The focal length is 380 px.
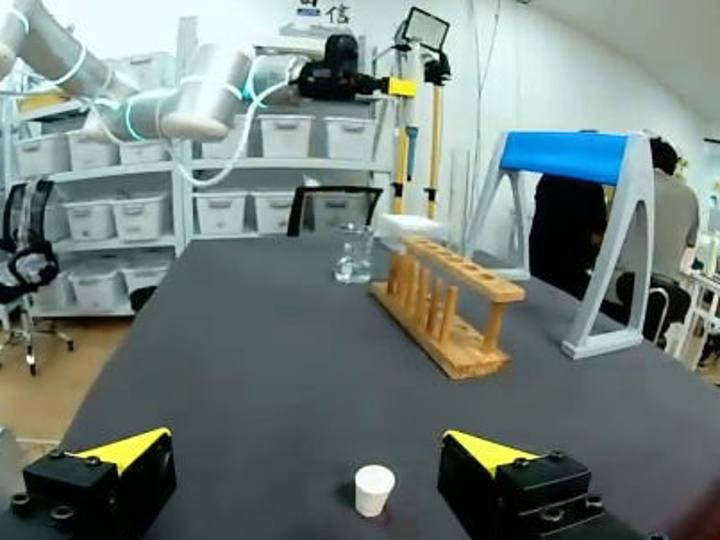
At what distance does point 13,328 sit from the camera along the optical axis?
1.646m

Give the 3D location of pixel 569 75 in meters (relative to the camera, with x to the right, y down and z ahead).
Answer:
(1.990, -1.818, 2.781)

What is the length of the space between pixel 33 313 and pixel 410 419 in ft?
8.443

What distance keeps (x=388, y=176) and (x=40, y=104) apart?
2.217 meters

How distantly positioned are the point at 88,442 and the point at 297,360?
0.669ft

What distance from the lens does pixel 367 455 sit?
23.0cm

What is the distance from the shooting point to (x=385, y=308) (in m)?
0.490

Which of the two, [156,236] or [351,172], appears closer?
[156,236]

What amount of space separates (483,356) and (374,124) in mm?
1855

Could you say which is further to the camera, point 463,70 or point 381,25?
point 463,70

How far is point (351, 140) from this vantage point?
199.7 cm

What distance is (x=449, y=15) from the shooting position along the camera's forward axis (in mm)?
2396

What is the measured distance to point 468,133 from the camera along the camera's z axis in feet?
8.791

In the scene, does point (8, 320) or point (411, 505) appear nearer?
point (411, 505)

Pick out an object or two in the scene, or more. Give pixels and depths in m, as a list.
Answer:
- stopper (374, 489): 0.172 m

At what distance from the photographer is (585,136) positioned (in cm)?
42.3

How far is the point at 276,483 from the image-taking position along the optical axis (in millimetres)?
196

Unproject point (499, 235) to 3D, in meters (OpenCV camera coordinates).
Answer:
(1.161, -0.303, 2.986)
